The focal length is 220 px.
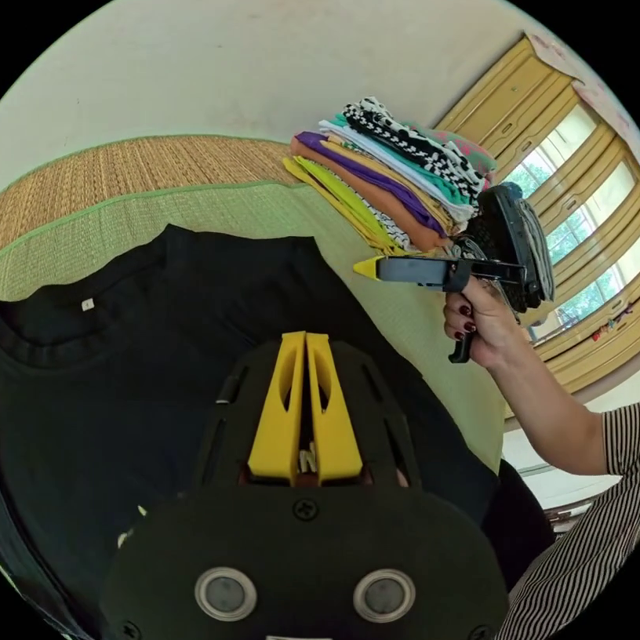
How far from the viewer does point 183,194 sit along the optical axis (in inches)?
11.57

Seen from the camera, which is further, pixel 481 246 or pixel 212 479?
pixel 481 246

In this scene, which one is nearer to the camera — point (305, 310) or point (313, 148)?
point (305, 310)

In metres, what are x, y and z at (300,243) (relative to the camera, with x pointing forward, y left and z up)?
(0.342, 0.030, 0.123)

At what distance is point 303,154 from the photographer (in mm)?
511

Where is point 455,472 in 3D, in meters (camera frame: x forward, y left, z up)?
(0.260, -0.224, -0.236)

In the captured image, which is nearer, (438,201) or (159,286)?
(159,286)

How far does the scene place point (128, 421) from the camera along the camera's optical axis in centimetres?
12.9

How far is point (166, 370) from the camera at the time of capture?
0.17 metres

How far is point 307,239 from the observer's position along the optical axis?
0.35 meters

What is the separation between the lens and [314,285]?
30.9 cm

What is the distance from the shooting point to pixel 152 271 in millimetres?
208

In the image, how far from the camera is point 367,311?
366 mm

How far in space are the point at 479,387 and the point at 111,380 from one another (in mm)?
685

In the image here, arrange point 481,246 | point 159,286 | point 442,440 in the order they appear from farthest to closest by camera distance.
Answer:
point 481,246, point 442,440, point 159,286

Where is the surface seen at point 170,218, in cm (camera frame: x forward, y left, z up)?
(25.8, 21.3, 15.4)

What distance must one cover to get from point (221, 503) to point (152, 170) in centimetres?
50.1

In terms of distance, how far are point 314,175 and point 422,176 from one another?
276 mm

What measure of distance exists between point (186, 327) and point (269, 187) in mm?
370

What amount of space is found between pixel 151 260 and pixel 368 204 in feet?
1.59

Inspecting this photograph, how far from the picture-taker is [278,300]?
0.27 meters

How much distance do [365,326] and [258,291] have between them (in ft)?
0.53

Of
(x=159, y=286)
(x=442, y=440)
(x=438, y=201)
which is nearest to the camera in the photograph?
(x=159, y=286)
